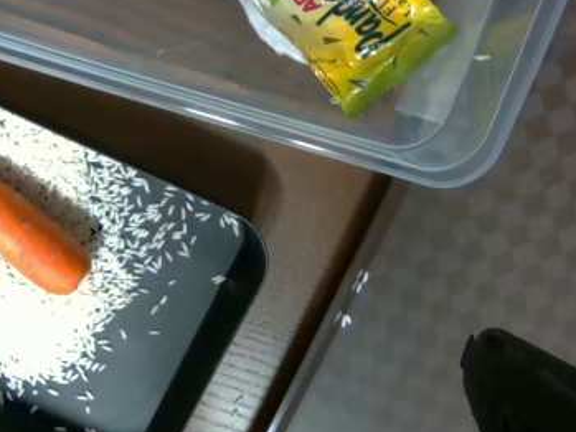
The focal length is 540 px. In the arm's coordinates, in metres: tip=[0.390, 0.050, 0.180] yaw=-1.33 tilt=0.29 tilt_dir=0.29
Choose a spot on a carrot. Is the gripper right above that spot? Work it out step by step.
Carrot: at (32, 241)
Where the gripper would land: (216, 174)
Gap right in the image ≈ -0.089 m
Gap up in the image ≈ -0.030 m
Image right, in the arm's axes = (cos(yaw), sin(yaw)) = (cos(-1.33), sin(-1.33)) = (0.238, -0.971)
Image up, in the arm's axes = (-sin(yaw), cos(yaw)) = (0.971, 0.238)
Move = gap right × image right + gap up × image up = -0.089 × (0.238, -0.971) + (-0.030) × (0.971, 0.238) = (-0.050, 0.079) m
Goal = tip + move = (0.390, 0.050) + (-0.050, 0.079) = (0.340, 0.129) m
Length of the move = √((-0.050)² + 0.079²) = 0.093 m
Lined up (within 0.02 m)? 0.093 ≥ 0.02, so no
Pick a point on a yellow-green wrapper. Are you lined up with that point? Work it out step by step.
Yellow-green wrapper: at (344, 2)
Where the gripper would land: (216, 174)
Gap right in the image ≈ 0.054 m
Gap up in the image ≈ 0.083 m
Image right, in the arm's axes = (cos(yaw), sin(yaw)) = (cos(-1.33), sin(-1.33)) = (0.238, -0.971)
Image up, in the arm's axes = (-sin(yaw), cos(yaw)) = (0.971, 0.238)
Move = gap right × image right + gap up × image up = 0.054 × (0.238, -0.971) + 0.083 × (0.971, 0.238) = (0.093, -0.033) m
Goal = tip + move = (0.390, 0.050) + (0.093, -0.033) = (0.483, 0.017) m
Length of the move = √(0.093² + (-0.033)²) = 0.099 m
Lined up (within 0.02 m)? 0.099 ≥ 0.02, so no
